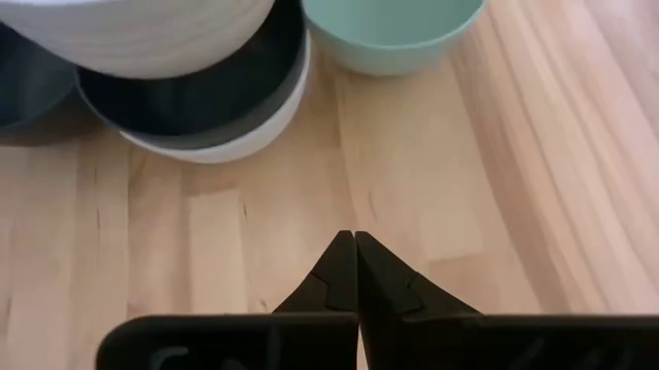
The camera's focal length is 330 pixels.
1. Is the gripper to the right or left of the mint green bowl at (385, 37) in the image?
Left
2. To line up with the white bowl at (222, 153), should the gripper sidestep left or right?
Left
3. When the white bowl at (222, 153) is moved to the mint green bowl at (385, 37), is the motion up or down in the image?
Up
